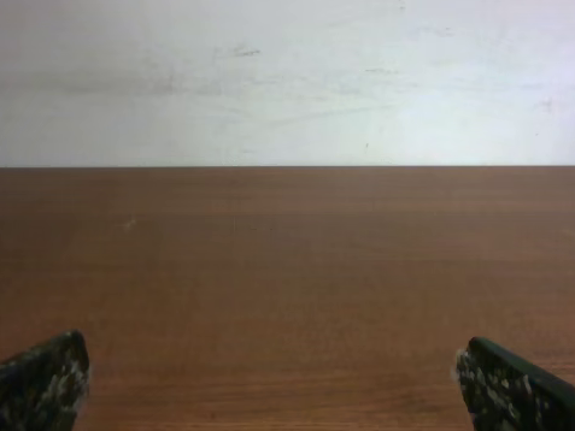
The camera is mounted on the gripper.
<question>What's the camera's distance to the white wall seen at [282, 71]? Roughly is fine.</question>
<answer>Maybe 56 centimetres.</answer>
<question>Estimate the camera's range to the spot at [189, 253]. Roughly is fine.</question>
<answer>The spot at [189, 253] sits about 42 centimetres away.</answer>
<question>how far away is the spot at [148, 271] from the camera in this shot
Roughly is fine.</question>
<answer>The spot at [148, 271] sits about 39 centimetres away.</answer>
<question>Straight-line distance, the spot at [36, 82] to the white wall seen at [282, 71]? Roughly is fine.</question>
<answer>The distance is about 36 centimetres.</answer>
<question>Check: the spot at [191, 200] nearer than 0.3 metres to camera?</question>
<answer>No.</answer>
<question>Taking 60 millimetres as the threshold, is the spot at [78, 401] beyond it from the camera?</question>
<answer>Yes.</answer>
